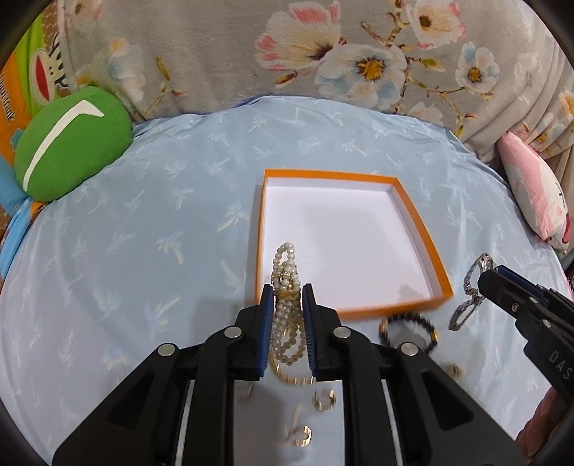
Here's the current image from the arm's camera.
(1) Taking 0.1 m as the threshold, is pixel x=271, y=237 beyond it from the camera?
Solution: Yep
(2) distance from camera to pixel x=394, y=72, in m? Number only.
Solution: 0.371
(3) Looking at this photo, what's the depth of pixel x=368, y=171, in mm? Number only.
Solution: 366
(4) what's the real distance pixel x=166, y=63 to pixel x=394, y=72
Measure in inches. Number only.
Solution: 20.6
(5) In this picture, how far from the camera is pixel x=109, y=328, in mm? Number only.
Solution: 163
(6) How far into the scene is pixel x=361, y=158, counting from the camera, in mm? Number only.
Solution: 387
